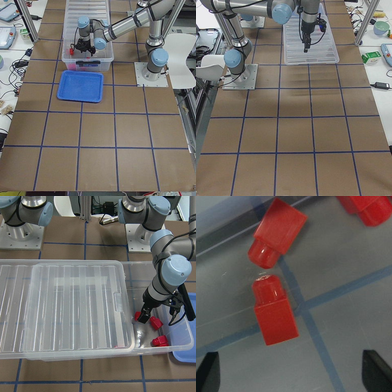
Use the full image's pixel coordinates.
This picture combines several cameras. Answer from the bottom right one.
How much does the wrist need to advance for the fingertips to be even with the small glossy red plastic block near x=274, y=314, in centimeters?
4.3 cm
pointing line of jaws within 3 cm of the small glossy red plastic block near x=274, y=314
yes
